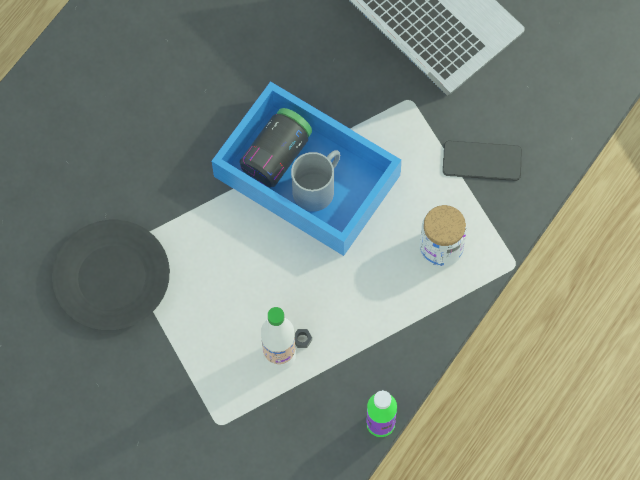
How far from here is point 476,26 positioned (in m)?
3.73

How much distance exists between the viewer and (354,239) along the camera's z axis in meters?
3.57

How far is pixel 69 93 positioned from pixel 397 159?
66.9cm

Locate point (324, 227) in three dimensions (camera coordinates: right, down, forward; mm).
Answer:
(8, -23, 3508)

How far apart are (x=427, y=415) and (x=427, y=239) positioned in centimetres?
96.3

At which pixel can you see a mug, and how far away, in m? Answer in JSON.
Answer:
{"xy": [314, 180], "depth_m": 3.617}

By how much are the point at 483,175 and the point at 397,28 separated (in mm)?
355

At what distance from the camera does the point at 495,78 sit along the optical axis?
3.70 metres

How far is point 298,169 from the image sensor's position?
3.57 metres

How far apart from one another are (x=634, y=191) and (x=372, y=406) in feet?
4.74

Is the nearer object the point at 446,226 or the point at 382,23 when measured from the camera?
the point at 446,226

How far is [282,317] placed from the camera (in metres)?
3.28

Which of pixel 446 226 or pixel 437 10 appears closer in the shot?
pixel 446 226

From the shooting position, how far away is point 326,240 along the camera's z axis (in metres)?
3.55

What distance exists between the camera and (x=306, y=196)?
3533mm

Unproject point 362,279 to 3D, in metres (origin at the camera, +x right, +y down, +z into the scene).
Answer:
(0.080, 0.075, 3.550)

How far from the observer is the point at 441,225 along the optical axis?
3.46 m
